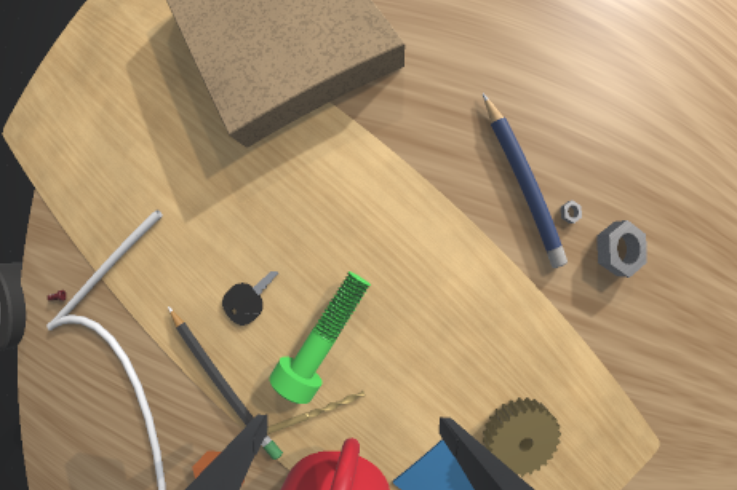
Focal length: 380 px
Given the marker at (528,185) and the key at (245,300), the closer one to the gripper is the key.
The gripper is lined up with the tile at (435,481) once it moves six centimetres to the right and eight centimetres down.
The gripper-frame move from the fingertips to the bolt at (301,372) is three centimetres to the left, zero centimetres up and eight centimetres forward.
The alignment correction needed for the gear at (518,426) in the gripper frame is eleven centimetres to the right and three centimetres down.
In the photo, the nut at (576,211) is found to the right of the gripper.
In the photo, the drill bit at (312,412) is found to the left of the gripper.
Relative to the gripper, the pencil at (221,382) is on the left.
